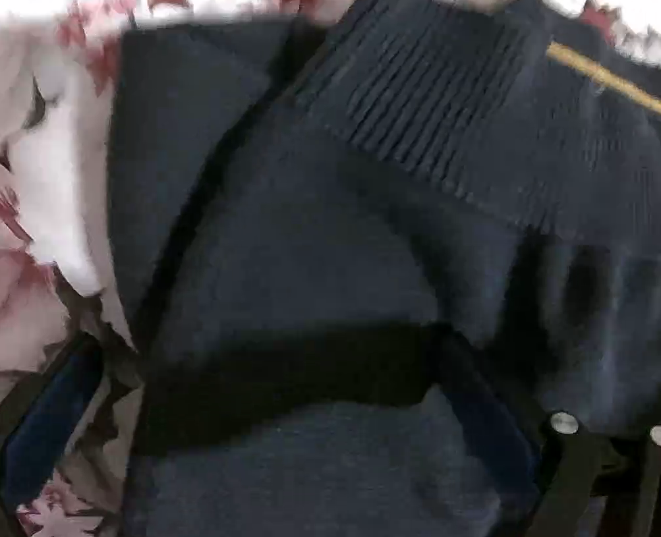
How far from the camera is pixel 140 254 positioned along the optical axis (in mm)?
86

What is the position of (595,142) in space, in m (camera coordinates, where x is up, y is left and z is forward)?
(0.039, -0.094, 0.114)

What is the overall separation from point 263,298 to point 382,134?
0.163ft

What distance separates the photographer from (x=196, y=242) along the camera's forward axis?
8.8cm

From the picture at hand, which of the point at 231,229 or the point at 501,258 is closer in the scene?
the point at 231,229

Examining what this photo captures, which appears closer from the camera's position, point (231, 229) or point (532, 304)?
point (231, 229)

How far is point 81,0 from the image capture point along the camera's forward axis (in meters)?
0.091

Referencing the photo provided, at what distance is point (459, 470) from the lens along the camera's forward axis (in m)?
0.109

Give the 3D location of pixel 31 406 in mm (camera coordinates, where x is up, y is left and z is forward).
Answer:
(-32, 63, 67)

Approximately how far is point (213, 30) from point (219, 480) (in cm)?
11.8

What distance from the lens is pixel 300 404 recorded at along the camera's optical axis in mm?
99

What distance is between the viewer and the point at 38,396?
0.231ft

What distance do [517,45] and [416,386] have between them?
4.11 inches

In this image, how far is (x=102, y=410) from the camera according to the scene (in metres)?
0.107

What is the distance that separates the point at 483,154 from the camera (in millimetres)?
103

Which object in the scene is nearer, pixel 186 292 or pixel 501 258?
pixel 186 292

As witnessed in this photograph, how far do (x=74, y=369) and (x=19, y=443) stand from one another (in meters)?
0.029

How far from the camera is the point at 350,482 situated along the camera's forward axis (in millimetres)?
102

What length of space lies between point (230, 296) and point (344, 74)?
0.197ft

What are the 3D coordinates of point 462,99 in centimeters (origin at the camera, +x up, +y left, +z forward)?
(4.4, -3.7, 10.0)

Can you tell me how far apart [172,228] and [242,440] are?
0.183 ft
